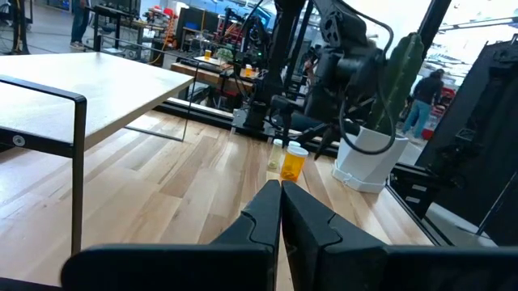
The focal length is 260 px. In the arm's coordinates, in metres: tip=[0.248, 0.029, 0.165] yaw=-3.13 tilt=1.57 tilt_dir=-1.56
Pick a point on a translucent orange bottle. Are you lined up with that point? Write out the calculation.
Translucent orange bottle: pixel (297, 153)
Going straight down, the gripper lands: below the image
Gap right in the image ≈ 0.099 m
Gap up in the image ≈ 0.419 m
Image right, in the arm's axes = (cos(yaw), sin(yaw)) = (cos(-3.13), sin(-3.13)) = (-1.000, -0.012)
Image up, in the arm's axes = (-sin(yaw), cos(yaw)) = (0.012, -1.000)
Move = gap right × image right + gap up × image up = 0.099 × (-1.000, -0.012) + 0.419 × (0.012, -1.000) = (-0.094, -0.420) m
Target = tip + move = (0.248, 0.029) + (-0.094, -0.420) = (0.154, -0.391) m
Distance to move = √((-0.094)² + (-0.420)²) = 0.430 m
Lined up (within 0.02 m)? 0.430 ≥ 0.02, so no
